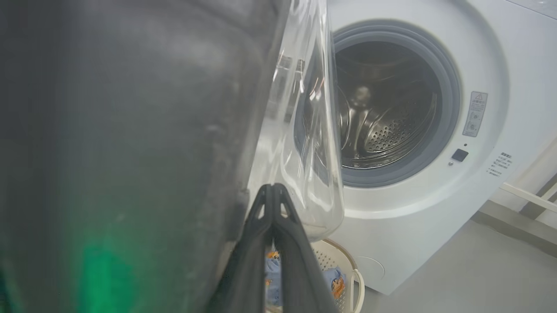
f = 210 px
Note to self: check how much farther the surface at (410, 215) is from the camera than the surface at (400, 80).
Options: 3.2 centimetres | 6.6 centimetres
6.6 centimetres
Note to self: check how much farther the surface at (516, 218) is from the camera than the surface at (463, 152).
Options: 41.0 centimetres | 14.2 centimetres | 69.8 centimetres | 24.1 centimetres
69.8 centimetres
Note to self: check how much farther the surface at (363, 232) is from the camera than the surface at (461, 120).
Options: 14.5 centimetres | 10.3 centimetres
14.5 centimetres
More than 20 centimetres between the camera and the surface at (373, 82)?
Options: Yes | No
Yes
